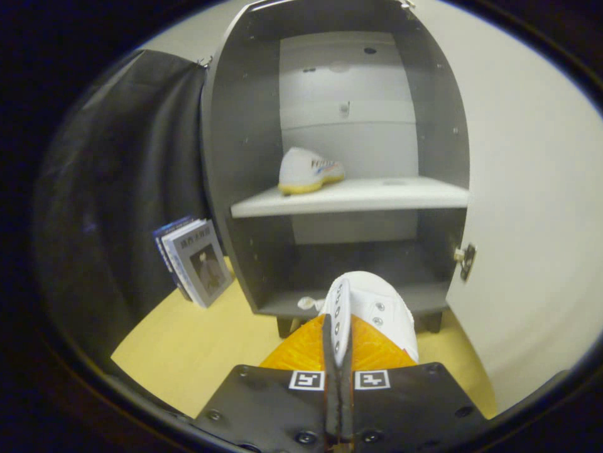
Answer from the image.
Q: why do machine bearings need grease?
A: Grease cuts friction and wear between the moving parts and helps keep out dirt and moisture.
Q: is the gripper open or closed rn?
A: Closed on a white shoe
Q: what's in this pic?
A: A gripper holds a white shoe in front of an open grey cabinet that has another shoe on its shelf.
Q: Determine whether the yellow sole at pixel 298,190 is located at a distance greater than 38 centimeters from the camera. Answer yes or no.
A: no
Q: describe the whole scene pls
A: A wide-angle view looks into an open dark grey cabinet with a white shelf, where a white shoe with a yellowish sole is sitting. In the foreground, a black gripper with orange fingers and square markers holds another white shoe. A few books stand on the light wood surface to the left, in front of dark fabric.
